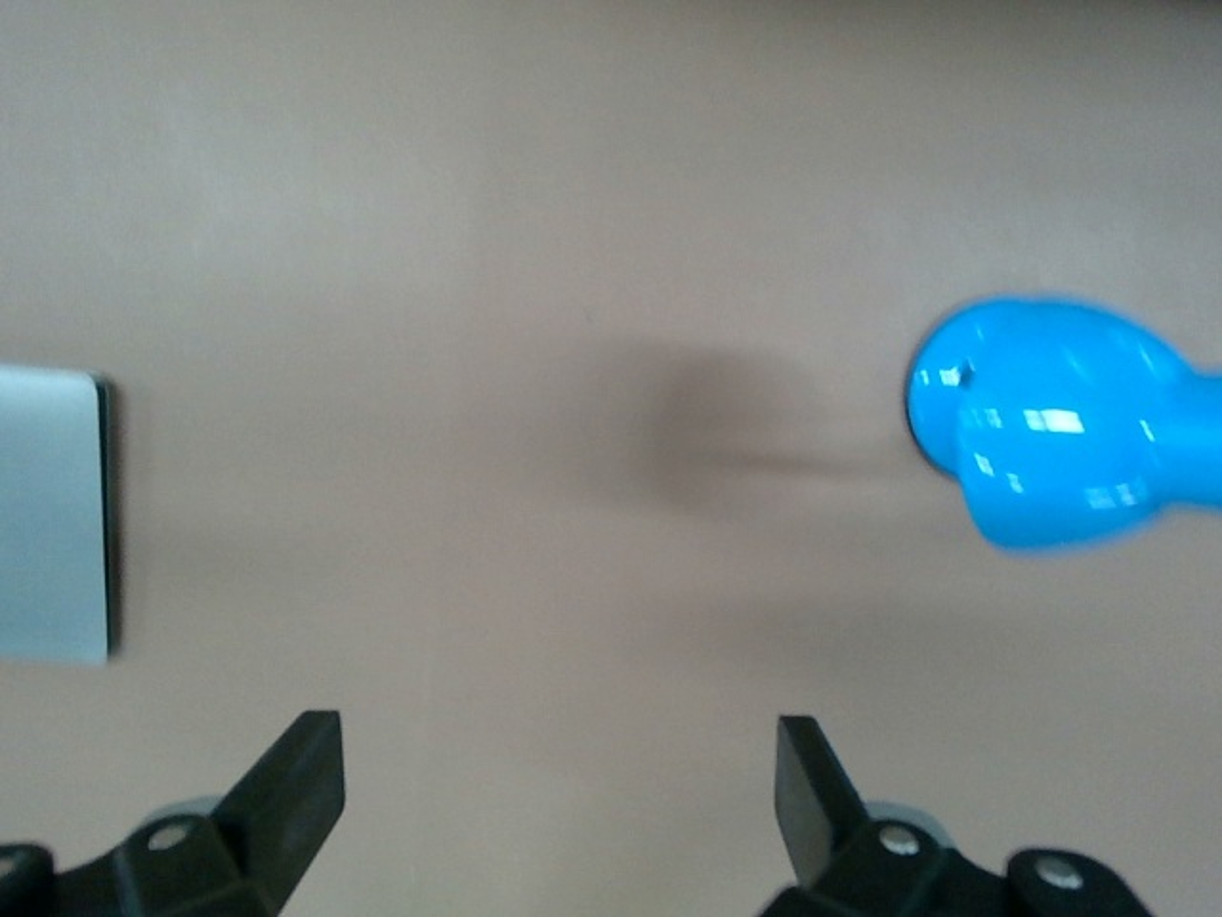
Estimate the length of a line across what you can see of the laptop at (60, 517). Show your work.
Physical size ≈ 21.5 cm
Opposite edges: (60, 369), (60, 661)
Size in pixels = 661 − 369 = 292 px
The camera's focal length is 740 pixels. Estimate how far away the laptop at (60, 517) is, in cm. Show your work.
Distance from the camera = focal length × physical size / size in pixels = 740 × 21.5 / 292 = 54.5 cm
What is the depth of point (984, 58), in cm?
50.8
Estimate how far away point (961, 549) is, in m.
0.571
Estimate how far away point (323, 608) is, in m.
0.550
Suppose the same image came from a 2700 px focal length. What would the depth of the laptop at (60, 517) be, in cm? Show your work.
Distance from the camera = focal length × physical size / size in pixels = 2700 × 21.5 / 292 = 198.8 cm
